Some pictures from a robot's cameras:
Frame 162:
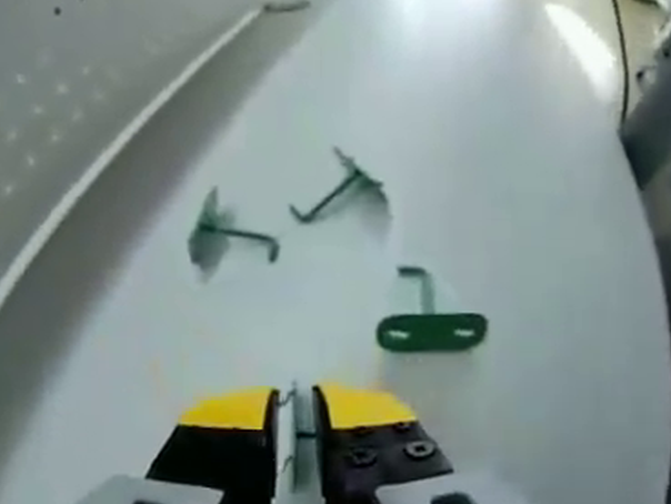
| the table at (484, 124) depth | 239 mm |
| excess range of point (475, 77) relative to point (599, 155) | 66 mm |
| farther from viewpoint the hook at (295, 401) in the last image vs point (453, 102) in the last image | Point (453, 102) in the last image |
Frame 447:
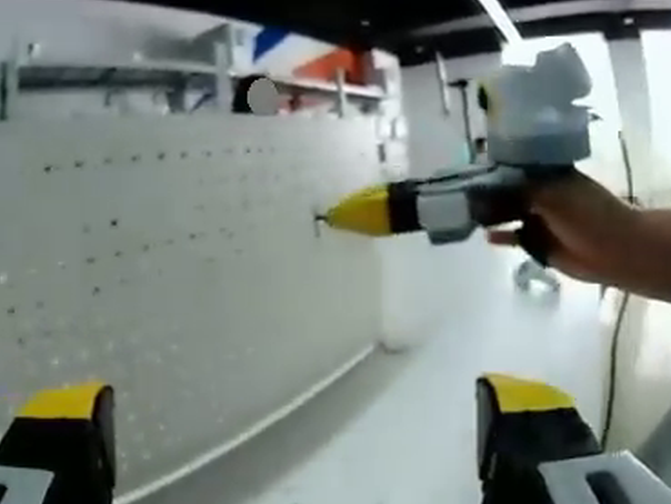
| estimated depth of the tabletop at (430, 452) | 384 mm |
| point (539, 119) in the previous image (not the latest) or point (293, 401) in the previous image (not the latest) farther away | Point (539, 119) in the previous image (not the latest) |
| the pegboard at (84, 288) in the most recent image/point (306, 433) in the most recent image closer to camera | The pegboard at (84, 288) in the most recent image |
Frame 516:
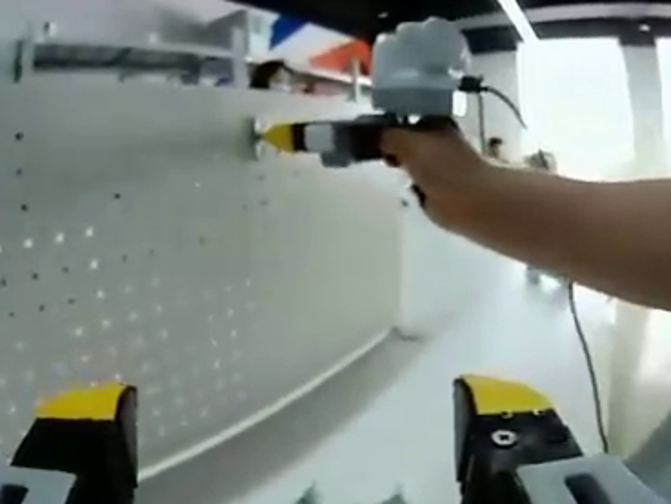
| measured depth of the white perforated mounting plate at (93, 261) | 257 mm |
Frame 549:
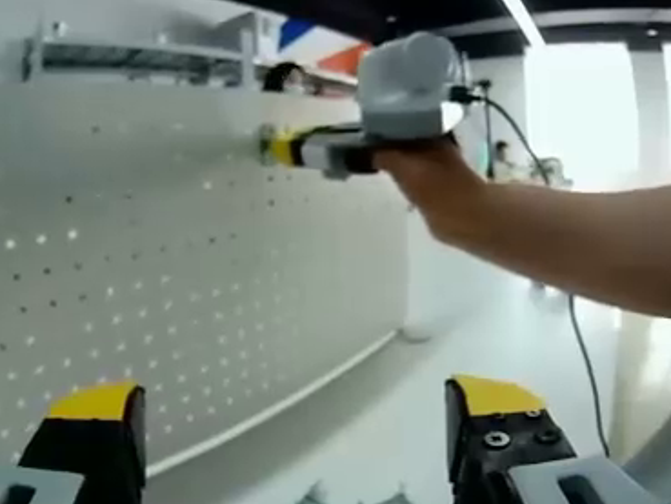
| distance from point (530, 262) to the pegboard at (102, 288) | 321 mm |
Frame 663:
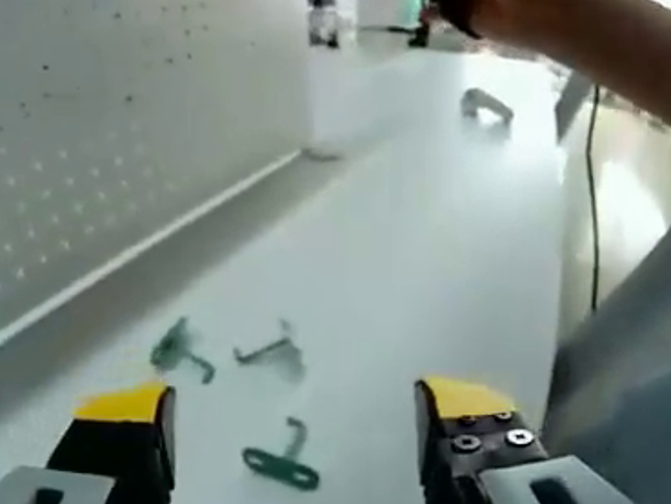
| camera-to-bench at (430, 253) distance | 362 mm |
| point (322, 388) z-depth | 243 mm |
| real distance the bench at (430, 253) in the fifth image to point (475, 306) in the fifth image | 78 mm |
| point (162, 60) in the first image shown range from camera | 292 mm |
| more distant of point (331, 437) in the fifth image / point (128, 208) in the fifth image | Point (128, 208) in the fifth image |
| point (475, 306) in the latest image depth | 301 mm |
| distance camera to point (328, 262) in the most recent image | 351 mm |
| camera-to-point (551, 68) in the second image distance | 181 mm |
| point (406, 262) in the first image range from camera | 183 mm |
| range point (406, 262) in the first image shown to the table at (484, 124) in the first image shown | 125 mm |
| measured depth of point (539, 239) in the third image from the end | 236 mm |
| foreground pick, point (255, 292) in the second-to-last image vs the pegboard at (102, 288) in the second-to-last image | The pegboard at (102, 288) in the second-to-last image |
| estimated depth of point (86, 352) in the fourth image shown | 261 mm |
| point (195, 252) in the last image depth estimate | 364 mm |
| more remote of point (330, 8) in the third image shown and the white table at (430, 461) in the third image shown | Point (330, 8) in the third image shown |
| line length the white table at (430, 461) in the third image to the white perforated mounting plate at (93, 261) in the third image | 367 mm |
